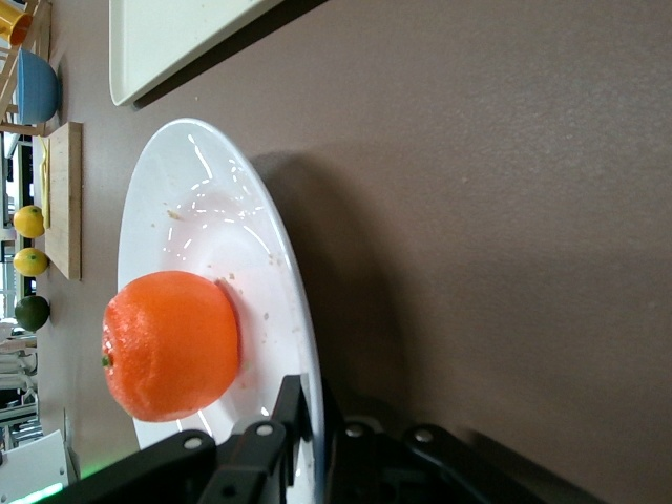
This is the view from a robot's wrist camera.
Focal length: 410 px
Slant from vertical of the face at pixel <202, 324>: 0 degrees
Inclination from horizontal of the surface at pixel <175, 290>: 83 degrees
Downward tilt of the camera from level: 41 degrees
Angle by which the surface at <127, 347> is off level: 25 degrees
